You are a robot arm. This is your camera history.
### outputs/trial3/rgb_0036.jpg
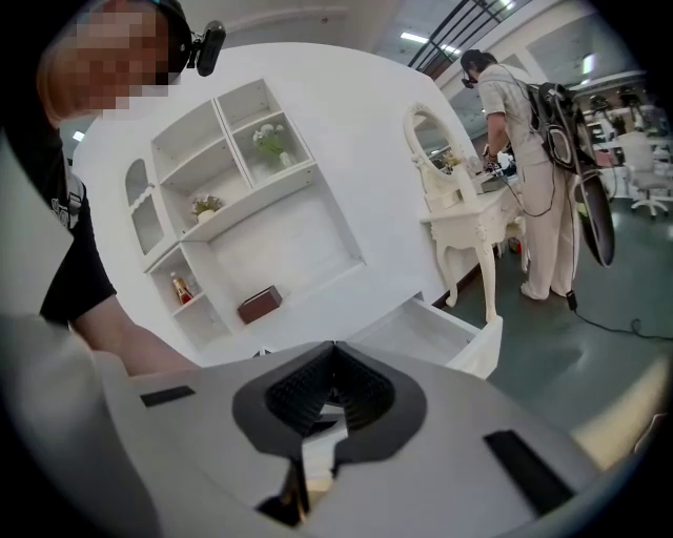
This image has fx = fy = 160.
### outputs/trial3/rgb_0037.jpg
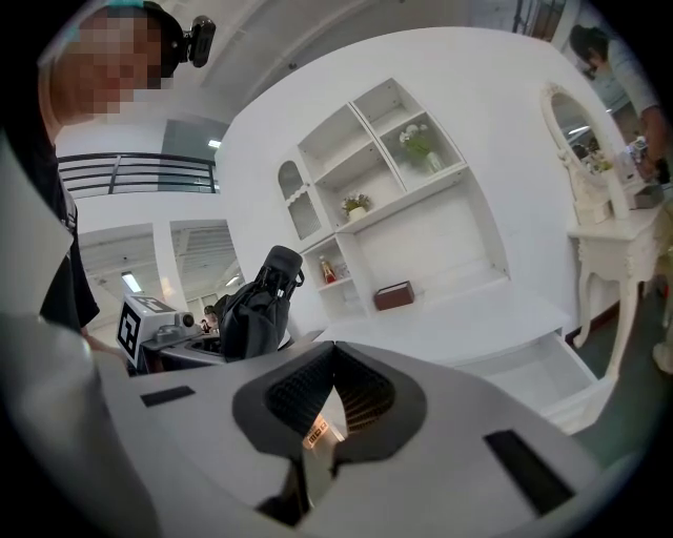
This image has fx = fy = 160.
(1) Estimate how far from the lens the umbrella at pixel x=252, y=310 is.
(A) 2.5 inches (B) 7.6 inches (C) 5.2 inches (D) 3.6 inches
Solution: (C) 5.2 inches
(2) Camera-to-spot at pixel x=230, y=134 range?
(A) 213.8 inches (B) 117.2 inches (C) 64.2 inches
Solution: (C) 64.2 inches
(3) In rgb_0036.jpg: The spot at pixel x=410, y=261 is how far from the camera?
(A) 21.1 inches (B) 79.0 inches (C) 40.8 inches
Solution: (C) 40.8 inches
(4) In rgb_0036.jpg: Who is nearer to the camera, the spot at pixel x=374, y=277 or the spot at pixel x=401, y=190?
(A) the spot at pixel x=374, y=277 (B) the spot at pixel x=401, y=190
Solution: (A) the spot at pixel x=374, y=277
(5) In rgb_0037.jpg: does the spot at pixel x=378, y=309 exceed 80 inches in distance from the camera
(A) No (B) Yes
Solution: (A) No
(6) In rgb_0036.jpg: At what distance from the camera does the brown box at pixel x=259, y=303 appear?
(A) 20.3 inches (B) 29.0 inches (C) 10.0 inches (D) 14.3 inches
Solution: (B) 29.0 inches
